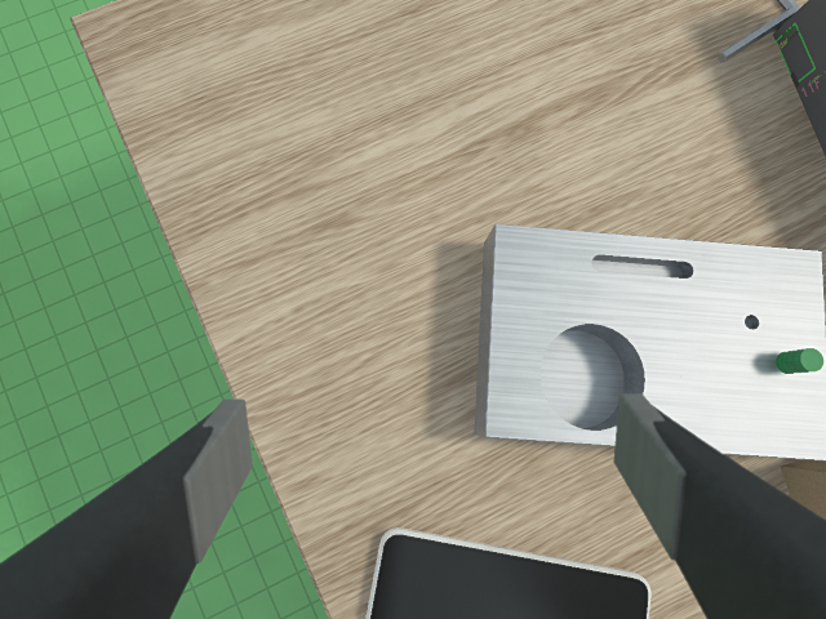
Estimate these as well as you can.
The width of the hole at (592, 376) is 53mm.
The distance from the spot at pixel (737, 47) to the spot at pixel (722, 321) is 184mm.
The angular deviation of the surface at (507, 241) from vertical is 90°.
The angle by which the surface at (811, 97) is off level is 90°.
